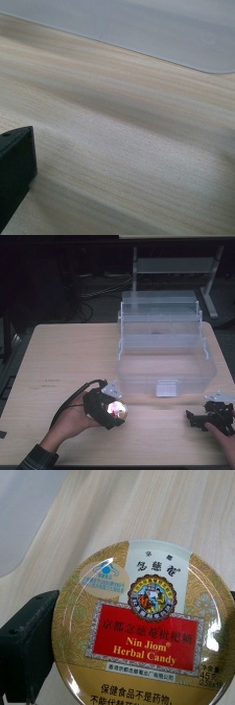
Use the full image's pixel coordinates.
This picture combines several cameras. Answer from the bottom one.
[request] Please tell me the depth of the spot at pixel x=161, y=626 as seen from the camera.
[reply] 0.078 metres
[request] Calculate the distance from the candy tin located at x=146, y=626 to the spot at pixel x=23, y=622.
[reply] 0.041 metres
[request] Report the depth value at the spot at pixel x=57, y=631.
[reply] 0.081 metres
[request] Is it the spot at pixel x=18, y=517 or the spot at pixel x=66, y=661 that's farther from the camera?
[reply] the spot at pixel x=18, y=517
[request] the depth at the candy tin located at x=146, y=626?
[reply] 0.079 metres
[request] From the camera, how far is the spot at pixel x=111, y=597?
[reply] 0.081 metres
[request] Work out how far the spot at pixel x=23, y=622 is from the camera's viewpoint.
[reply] 0.072 metres
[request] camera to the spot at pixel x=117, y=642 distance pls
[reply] 0.078 metres
